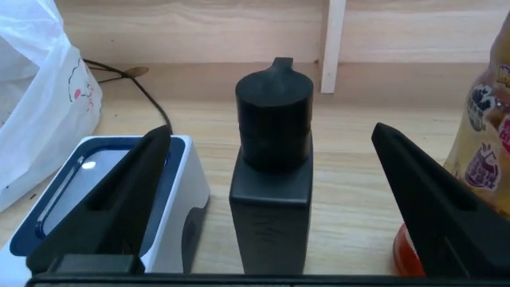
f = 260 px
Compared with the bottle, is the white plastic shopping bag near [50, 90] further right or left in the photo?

left

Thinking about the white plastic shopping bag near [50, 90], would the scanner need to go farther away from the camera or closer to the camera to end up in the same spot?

farther

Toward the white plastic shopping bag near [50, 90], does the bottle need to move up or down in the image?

up

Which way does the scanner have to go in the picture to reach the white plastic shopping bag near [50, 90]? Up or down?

up

